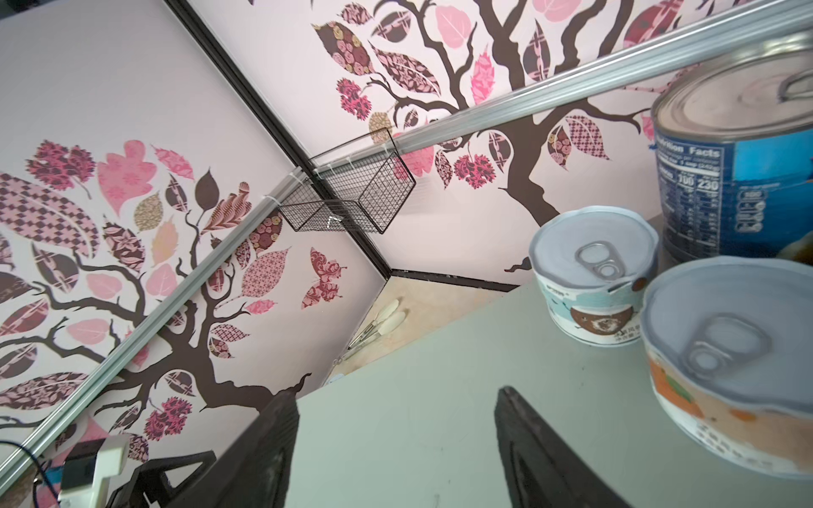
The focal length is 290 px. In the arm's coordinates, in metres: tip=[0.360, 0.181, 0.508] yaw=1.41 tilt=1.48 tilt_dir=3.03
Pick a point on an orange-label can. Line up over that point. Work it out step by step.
Orange-label can: pixel (725, 365)
Spot straight below the gripper: below the picture
Error right in the picture ≈ 0.118 m
Error up in the picture ≈ 0.022 m
Picture right, in the arm's axes = (cos(yaw), sin(yaw)) = (cos(1.41), sin(1.41)) = (0.160, 0.987)
Picture up, in the arm's axes = (-sin(yaw), cos(yaw)) = (-0.987, 0.160)
Move = error right × picture right + error up × picture up = 0.118 × (0.160, 0.987) + 0.022 × (-0.987, 0.160) = (-0.003, 0.120) m
Goal = tip + move = (0.360, 0.181) + (-0.003, 0.120) = (0.357, 0.301) m
Length of the move = √((-0.003)² + 0.120²) = 0.120 m
Lined up before the move (within 0.02 m)? 0.120 ≥ 0.02, so no
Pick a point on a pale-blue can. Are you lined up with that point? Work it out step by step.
Pale-blue can: pixel (592, 282)
Spot straight below the gripper: below the picture
Error right in the picture ≈ 0.099 m
Error up in the picture ≈ 0.084 m
Picture right, in the arm's axes = (cos(yaw), sin(yaw)) = (cos(1.41), sin(1.41)) = (0.160, 0.987)
Picture up, in the arm's axes = (-sin(yaw), cos(yaw)) = (-0.987, 0.160)
Move = error right × picture right + error up × picture up = 0.099 × (0.160, 0.987) + 0.084 × (-0.987, 0.160) = (-0.067, 0.111) m
Goal = tip + move = (0.360, 0.181) + (-0.067, 0.111) = (0.293, 0.292) m
Length of the move = √((-0.067)² + 0.111²) = 0.130 m
Lined up (within 0.02 m)? 0.130 ≥ 0.02, so no
